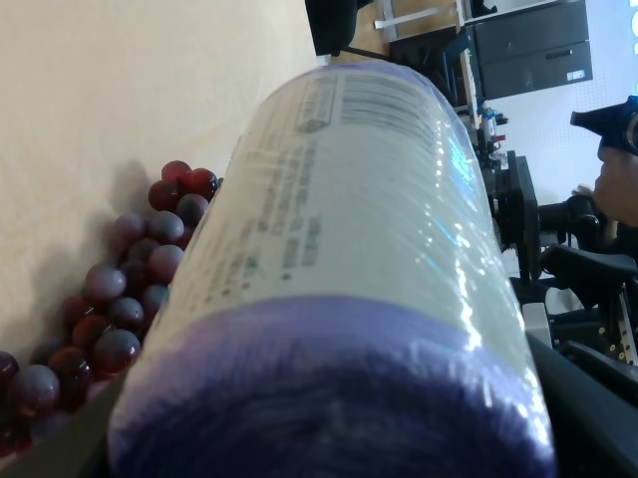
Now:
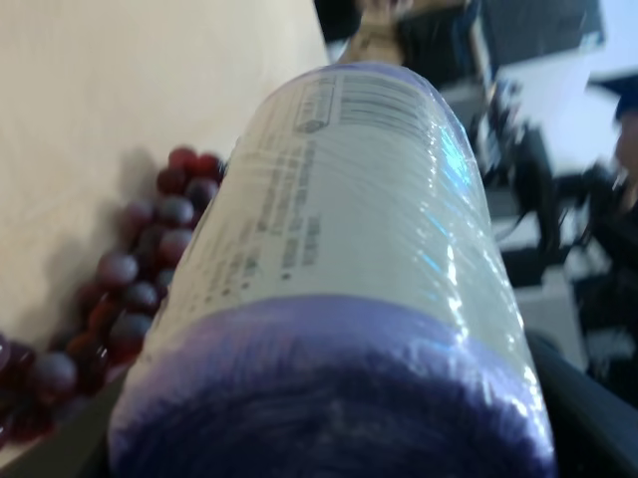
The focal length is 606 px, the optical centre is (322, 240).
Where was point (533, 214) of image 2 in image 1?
[514, 247]
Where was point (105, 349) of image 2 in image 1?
[88, 364]
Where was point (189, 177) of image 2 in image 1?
[181, 193]
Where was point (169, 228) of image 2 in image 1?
[160, 243]
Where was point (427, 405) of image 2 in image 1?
on the gripper
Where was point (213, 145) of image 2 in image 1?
[206, 164]
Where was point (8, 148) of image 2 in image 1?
[2, 156]
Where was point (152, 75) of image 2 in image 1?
[149, 89]
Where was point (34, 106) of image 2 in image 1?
[31, 114]
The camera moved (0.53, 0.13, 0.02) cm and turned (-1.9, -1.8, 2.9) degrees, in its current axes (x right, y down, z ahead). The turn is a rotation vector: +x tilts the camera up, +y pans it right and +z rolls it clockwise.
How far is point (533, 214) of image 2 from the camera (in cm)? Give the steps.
In image 1: (514, 247)
Lens distortion: small
With the camera's turn undone = (514, 247) rotated by (1.9, 1.8, -2.9) degrees = (535, 217)
Shift in y = 217 − 214 = 3 px, too small to triangulate
Depth by eye ≈ 99.5 cm
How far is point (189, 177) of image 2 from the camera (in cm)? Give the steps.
In image 1: (181, 193)
Lens distortion: small
With the camera's turn undone = (181, 193) rotated by (1.9, 1.8, -2.9) degrees = (198, 180)
Shift in x = 198 − 189 = 9 px, too small to triangulate
Depth by eye ≈ 34.9 cm
